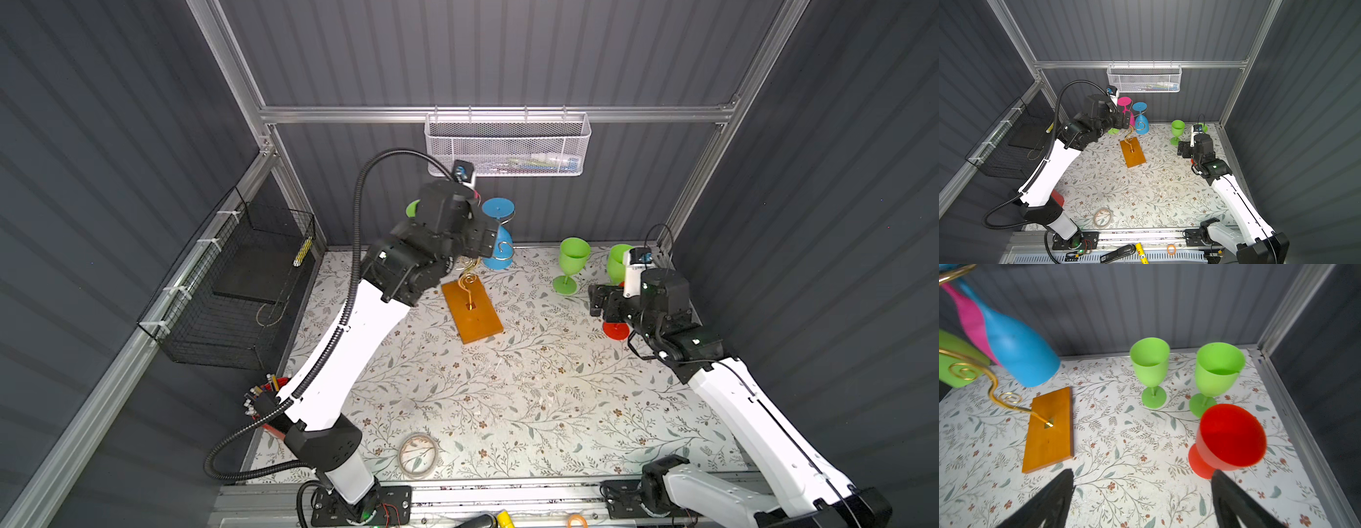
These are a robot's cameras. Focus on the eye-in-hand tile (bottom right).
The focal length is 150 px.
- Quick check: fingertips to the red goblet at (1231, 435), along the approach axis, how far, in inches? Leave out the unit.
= 5.4
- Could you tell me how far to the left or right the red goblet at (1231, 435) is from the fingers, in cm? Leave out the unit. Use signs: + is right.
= 15.2
